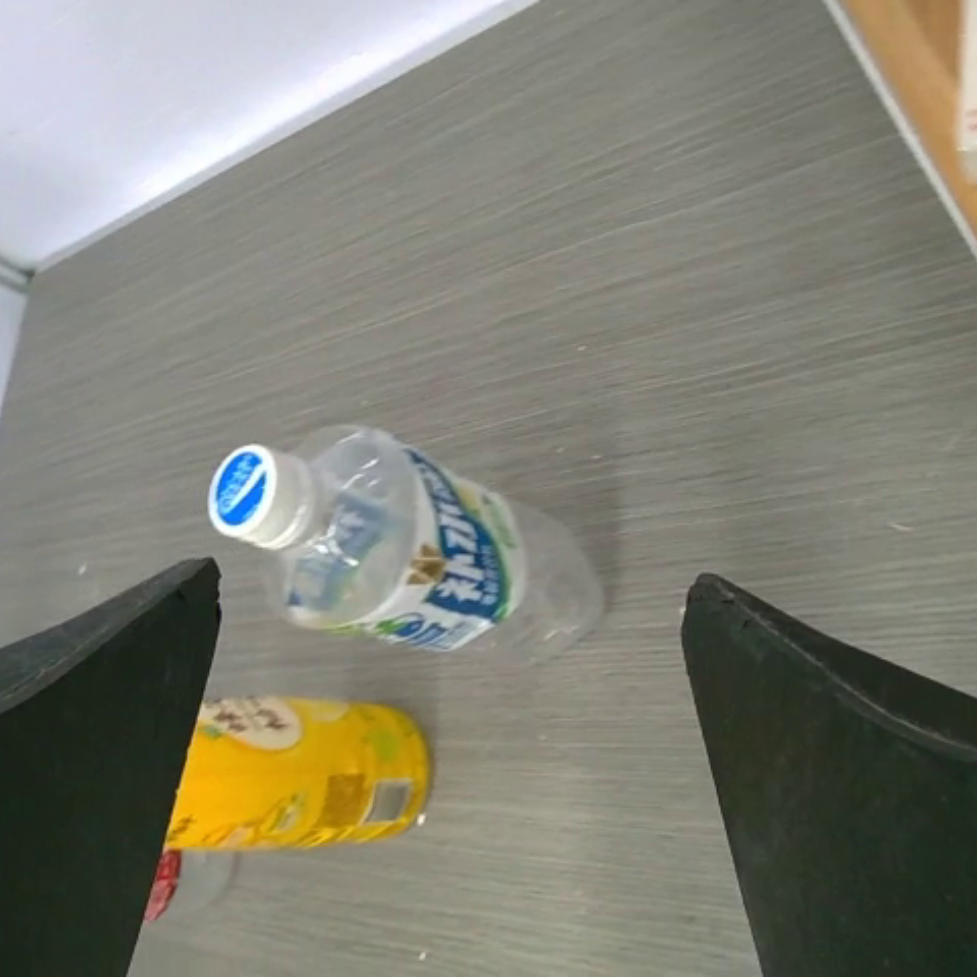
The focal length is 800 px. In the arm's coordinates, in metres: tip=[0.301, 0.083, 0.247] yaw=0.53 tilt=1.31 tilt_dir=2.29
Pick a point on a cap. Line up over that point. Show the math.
Cap: pixel (261, 489)
Where the gripper would land: (783, 704)
Gap right in the image ≈ -0.093 m
Gap up in the image ≈ 0.050 m
Image right, in the arm's axes = (cos(yaw), sin(yaw)) = (cos(0.53), sin(0.53)) = (0.863, 0.506)
Image up, in the arm's axes = (-sin(yaw), cos(yaw)) = (-0.506, 0.863)
Move = gap right × image right + gap up × image up = -0.093 × (0.863, 0.506) + 0.050 × (-0.506, 0.863) = (-0.106, -0.004) m
Target = tip + move = (0.301, 0.083) + (-0.106, -0.004) = (0.195, 0.079) m
Length of the move = √((-0.106)² + (-0.004)²) = 0.106 m
Lined up before moving (within 0.02 m)? 0.106 ≥ 0.02, so no
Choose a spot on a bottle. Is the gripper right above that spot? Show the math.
Bottle: pixel (391, 548)
Where the gripper would land: (783, 704)
Gap right in the image ≈ -0.078 m
Gap up in the image ≈ 0.040 m
Image right, in the arm's axes = (cos(yaw), sin(yaw)) = (cos(0.53), sin(0.53)) = (0.863, 0.506)
Image up, in the arm's axes = (-sin(yaw), cos(yaw)) = (-0.506, 0.863)
Move = gap right × image right + gap up × image up = -0.078 × (0.863, 0.506) + 0.040 × (-0.506, 0.863) = (-0.088, -0.005) m
Target = tip + move = (0.301, 0.083) + (-0.088, -0.005) = (0.213, 0.078) m
Length of the move = √((-0.088)² + (-0.005)²) = 0.088 m
Lined up (within 0.02 m)? 0.088 ≥ 0.02, so no
